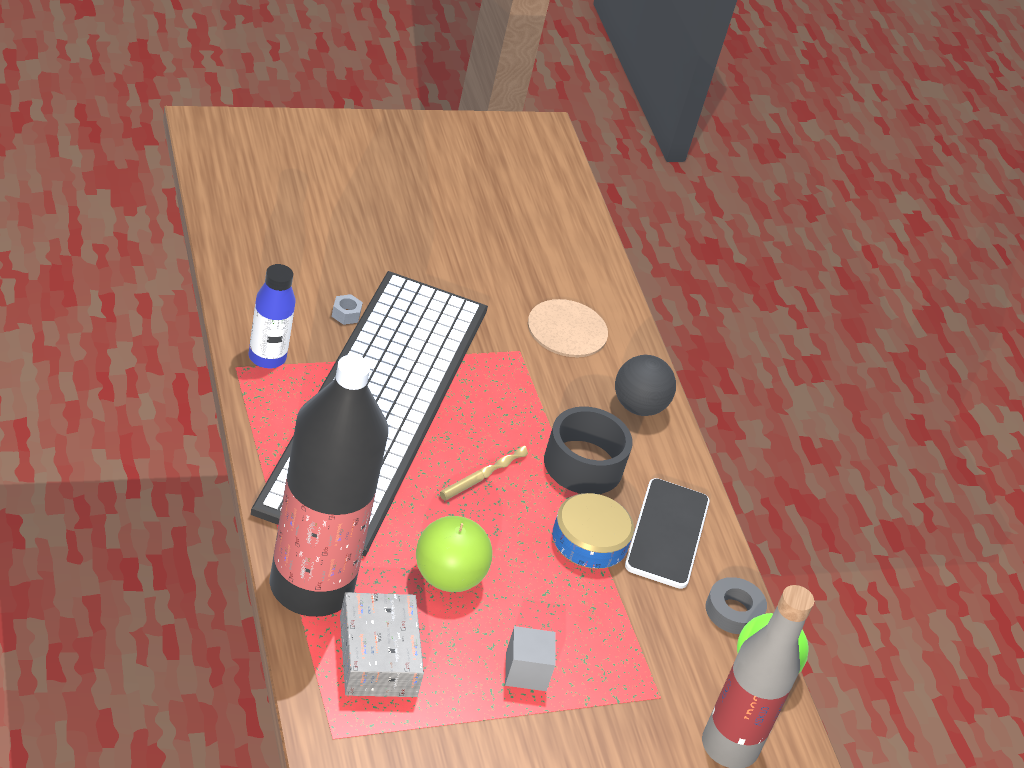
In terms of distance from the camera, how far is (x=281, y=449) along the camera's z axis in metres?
2.093

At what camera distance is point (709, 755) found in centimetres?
190.7

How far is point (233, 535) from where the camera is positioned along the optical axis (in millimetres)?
3020

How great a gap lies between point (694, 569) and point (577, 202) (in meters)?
0.629

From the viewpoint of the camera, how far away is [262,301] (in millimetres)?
2121

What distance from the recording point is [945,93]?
4388 mm

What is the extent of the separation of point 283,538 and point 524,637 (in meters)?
0.260

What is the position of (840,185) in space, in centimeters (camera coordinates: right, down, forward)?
(69.5, -42.0, 404.1)

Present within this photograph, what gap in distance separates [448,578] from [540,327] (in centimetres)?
46.5

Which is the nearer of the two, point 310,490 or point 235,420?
point 310,490

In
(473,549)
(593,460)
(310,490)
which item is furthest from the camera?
(593,460)

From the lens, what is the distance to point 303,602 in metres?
1.920

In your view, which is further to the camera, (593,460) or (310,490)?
(593,460)

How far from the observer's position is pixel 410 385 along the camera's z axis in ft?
7.154

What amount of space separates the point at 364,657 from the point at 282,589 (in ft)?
0.406

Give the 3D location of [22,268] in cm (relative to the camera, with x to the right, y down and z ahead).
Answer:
(-86.2, -20.3, 336.6)

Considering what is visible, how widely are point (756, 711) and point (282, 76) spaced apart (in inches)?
94.63

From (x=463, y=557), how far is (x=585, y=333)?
1.542 ft

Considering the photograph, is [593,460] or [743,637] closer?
[743,637]

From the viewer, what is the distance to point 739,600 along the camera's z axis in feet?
6.768

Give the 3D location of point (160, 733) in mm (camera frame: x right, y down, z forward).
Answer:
(-502, 499, 2729)

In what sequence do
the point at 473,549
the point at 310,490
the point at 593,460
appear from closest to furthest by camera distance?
the point at 310,490 → the point at 473,549 → the point at 593,460

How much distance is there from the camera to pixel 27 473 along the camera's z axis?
9.938 ft
